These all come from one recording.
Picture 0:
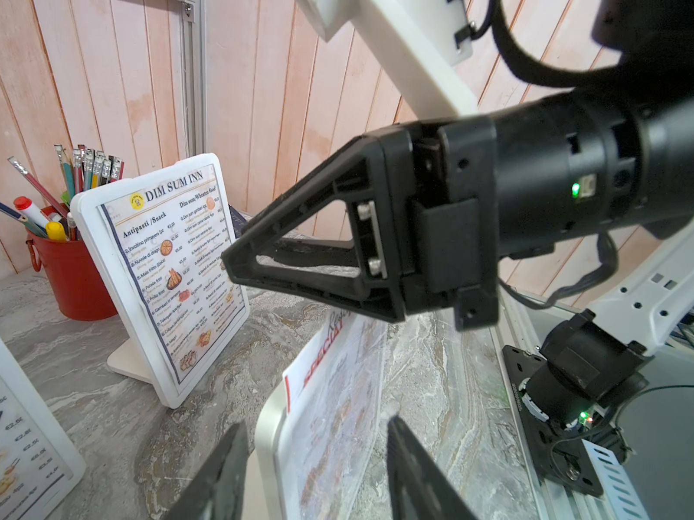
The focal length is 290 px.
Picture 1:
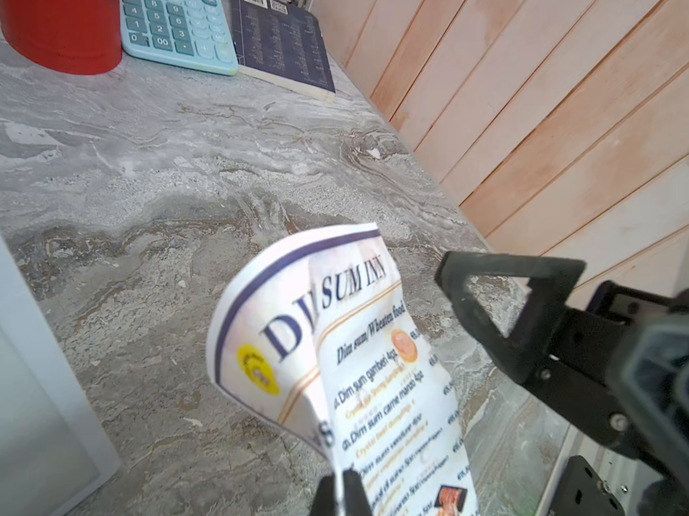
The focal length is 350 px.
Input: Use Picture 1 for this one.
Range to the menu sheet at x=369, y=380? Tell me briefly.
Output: 12.4 cm, roughly.
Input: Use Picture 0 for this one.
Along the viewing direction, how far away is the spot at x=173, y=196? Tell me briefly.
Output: Depth: 26.8 cm.
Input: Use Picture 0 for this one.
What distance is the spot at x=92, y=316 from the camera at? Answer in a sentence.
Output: Its depth is about 34.3 cm.
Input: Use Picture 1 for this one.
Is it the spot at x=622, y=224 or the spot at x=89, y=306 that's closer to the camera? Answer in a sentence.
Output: The spot at x=89, y=306 is the nearer one.
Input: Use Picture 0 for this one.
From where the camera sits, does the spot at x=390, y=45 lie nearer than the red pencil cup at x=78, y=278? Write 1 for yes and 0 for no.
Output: 1
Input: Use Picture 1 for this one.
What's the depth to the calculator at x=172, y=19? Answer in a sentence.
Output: The camera is 40.2 cm from the calculator at x=172, y=19.
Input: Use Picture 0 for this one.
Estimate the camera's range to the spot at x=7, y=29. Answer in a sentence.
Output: It's 32.5 cm away.
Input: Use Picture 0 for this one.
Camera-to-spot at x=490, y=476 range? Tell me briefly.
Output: Estimated at 33.9 cm.
